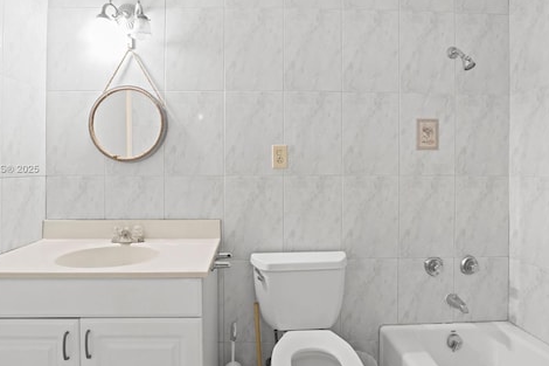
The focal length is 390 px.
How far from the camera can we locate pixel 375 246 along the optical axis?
78.7 inches

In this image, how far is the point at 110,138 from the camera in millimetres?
1873

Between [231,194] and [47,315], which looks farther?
[231,194]

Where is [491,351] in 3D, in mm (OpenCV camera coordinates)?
(1048, 814, 1960)

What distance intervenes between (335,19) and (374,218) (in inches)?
40.0

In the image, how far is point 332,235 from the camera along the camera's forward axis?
197 centimetres

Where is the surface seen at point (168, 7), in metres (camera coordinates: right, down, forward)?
(-0.52, -0.87, 1.89)

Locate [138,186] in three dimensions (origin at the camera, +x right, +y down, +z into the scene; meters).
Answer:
(-0.67, 0.02, 1.91)

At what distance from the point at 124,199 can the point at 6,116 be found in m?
0.61

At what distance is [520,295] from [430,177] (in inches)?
28.5

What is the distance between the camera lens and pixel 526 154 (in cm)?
193

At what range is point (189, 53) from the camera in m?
1.90

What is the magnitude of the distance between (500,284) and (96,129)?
219 centimetres

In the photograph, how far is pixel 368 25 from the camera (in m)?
1.96

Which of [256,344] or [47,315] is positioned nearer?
[47,315]

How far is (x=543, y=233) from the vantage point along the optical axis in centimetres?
183

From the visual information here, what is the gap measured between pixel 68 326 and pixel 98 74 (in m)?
1.18

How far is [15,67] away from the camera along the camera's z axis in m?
1.64

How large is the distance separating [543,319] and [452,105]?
3.53ft

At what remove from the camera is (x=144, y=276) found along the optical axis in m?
1.33
